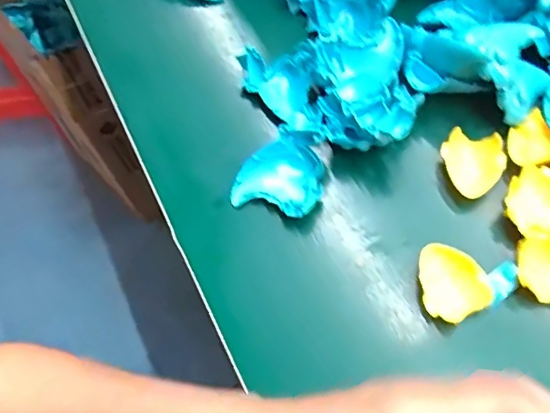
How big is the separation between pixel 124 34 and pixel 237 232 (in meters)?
0.22

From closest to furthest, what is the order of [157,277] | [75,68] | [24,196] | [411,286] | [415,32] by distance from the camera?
[411,286] → [415,32] → [75,68] → [157,277] → [24,196]

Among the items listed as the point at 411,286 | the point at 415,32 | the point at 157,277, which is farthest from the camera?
the point at 157,277

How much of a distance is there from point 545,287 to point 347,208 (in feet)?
0.43

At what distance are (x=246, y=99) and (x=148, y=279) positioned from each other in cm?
81.4

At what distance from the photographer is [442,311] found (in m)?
0.30

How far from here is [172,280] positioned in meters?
1.13

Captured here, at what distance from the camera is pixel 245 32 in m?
0.44

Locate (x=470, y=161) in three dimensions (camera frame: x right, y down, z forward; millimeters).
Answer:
(128, -30, 341)

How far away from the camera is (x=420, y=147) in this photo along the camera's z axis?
372 millimetres

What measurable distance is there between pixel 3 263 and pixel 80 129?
0.60 metres

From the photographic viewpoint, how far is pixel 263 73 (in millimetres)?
399

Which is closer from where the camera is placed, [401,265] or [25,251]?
[401,265]

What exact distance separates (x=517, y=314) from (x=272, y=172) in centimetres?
18.0

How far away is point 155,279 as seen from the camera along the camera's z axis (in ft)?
3.74

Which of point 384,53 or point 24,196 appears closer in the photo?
point 384,53

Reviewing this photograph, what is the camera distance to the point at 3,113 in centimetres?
112.0

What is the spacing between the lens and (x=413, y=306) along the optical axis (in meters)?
0.32

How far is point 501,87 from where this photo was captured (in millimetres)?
339

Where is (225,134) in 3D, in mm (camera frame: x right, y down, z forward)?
(-37, -53, 401)

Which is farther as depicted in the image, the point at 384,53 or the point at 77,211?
the point at 77,211

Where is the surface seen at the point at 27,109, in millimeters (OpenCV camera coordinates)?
(-508, -199, 1131)

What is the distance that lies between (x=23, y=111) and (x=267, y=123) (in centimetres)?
90.1
